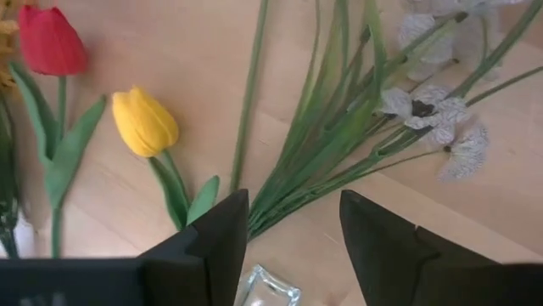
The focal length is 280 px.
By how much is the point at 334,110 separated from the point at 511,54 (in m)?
0.091

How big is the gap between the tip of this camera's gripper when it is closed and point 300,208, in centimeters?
6.9

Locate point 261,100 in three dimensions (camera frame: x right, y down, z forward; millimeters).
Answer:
(-6, -31, 174)

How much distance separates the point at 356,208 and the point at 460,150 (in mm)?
100

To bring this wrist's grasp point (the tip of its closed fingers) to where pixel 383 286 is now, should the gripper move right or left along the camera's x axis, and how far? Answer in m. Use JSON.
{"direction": "right", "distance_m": 0.019}

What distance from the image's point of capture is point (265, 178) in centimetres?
17.9

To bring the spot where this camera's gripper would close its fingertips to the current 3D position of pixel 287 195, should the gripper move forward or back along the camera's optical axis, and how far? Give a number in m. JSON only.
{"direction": "forward", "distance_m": 0.058}

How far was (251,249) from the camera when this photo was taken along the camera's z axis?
188 mm

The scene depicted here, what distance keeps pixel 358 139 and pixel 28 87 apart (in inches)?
9.12

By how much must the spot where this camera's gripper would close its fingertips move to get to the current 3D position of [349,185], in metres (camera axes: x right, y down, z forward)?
(0.037, 0.003, 0.057)

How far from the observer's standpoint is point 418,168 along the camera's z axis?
15.5 centimetres

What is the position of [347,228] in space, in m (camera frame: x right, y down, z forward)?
(0.026, 0.027, 0.096)

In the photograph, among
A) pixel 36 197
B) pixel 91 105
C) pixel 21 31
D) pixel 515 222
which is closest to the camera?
pixel 515 222

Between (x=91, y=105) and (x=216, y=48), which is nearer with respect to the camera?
(x=216, y=48)

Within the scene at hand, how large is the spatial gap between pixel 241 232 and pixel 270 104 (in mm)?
104

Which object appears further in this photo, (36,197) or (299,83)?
(36,197)

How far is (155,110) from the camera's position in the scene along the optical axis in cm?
16.9

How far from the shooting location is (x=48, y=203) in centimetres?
23.2

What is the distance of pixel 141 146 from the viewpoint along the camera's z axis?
6.60 inches

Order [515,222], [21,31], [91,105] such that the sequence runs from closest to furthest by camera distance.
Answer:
1. [515,222]
2. [21,31]
3. [91,105]

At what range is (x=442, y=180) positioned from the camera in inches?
6.02

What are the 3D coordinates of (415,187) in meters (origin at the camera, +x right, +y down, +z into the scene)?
(0.082, 0.021, 0.157)

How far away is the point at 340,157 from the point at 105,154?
174mm

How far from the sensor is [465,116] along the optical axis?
14.6 centimetres

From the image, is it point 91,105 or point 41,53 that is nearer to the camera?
point 41,53

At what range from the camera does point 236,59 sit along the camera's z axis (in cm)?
17.5

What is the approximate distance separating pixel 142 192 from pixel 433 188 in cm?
19.6
